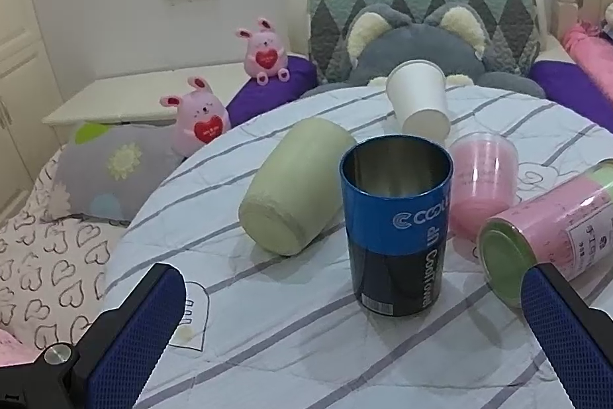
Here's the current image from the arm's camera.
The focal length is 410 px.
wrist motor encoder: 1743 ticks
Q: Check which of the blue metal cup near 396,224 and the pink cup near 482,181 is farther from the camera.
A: the pink cup
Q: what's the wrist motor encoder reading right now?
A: The wrist motor encoder reads 1743 ticks.
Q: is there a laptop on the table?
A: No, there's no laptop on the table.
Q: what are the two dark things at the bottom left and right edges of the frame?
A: The gripper's fingers
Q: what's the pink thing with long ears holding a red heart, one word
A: Rabbit
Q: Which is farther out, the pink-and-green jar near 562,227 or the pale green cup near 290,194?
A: the pale green cup
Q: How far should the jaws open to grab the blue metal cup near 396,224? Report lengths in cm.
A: about 5.8 centimeters
